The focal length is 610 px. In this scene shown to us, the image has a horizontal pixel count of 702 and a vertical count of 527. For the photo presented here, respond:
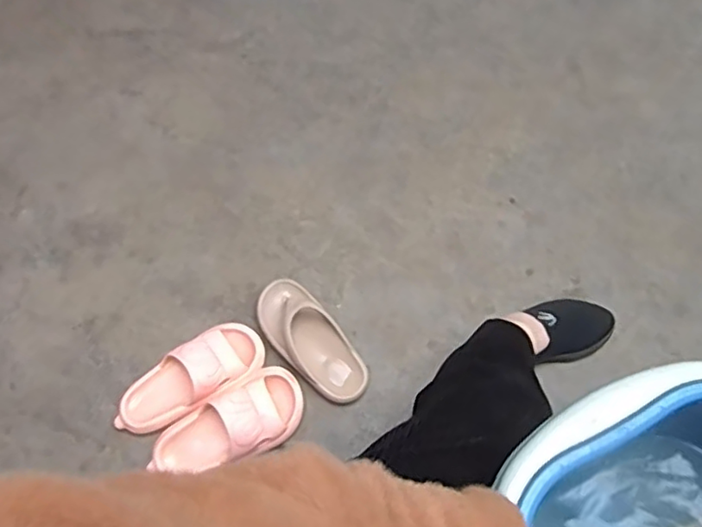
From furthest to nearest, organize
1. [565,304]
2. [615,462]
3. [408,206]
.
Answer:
[408,206] → [565,304] → [615,462]

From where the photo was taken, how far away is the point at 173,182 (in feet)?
3.760

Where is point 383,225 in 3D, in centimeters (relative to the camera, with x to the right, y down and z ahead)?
(6.0, -7.0, 110.7)

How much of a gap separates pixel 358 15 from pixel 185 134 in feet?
1.647

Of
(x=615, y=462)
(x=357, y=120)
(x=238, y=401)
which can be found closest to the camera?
(x=615, y=462)

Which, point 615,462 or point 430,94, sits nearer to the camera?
point 615,462

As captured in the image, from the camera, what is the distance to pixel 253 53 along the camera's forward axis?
133.6 centimetres

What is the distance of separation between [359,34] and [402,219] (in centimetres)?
50.7

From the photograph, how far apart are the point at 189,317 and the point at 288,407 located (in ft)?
0.814

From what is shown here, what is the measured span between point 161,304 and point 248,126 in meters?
0.413

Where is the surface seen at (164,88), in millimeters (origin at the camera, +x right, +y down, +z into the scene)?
(-389, -365, 1267)

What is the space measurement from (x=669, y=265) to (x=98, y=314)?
39.28 inches

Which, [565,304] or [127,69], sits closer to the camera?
[565,304]

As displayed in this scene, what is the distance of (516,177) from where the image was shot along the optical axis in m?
1.163

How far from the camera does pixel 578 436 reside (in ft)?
1.558

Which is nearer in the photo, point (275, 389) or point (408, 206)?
point (275, 389)

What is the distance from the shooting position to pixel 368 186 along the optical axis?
3.730ft

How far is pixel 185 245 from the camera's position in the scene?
108.1 centimetres

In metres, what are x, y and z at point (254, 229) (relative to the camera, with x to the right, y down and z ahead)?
(-0.176, -0.062, 1.104)

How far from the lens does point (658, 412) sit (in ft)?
1.587

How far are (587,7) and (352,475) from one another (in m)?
1.384

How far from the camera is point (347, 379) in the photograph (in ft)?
3.084

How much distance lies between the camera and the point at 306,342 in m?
0.962
